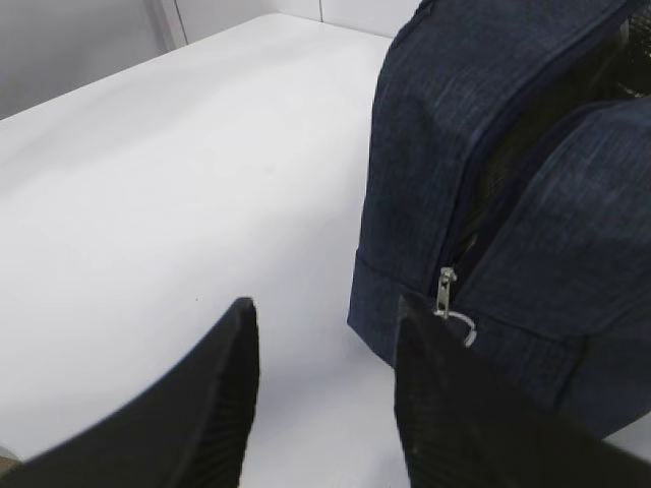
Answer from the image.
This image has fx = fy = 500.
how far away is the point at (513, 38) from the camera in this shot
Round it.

Approximately 18 cm.

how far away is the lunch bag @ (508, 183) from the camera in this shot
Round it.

Approximately 16 cm.

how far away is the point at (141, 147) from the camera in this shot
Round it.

Approximately 54 cm.

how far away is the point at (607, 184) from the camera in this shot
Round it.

Approximately 14 cm.

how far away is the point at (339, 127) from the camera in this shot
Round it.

Approximately 51 cm.

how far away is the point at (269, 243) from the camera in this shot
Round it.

Approximately 39 cm.

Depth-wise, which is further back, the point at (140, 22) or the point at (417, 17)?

The point at (140, 22) is the more distant one.

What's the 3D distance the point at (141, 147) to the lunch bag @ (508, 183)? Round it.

approx 46 cm

